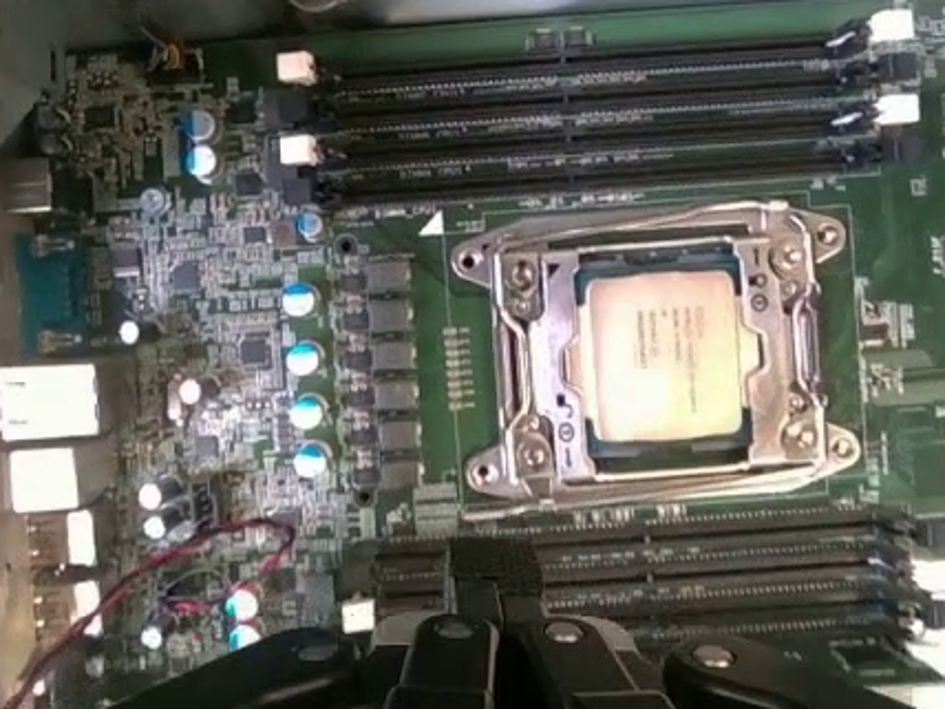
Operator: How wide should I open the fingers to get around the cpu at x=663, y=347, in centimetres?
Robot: 4.7 cm.
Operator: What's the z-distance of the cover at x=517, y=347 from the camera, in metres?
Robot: 0.224 m.
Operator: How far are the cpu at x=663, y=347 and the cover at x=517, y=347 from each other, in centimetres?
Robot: 3.7 cm.
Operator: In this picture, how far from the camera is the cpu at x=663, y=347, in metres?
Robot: 0.219 m.
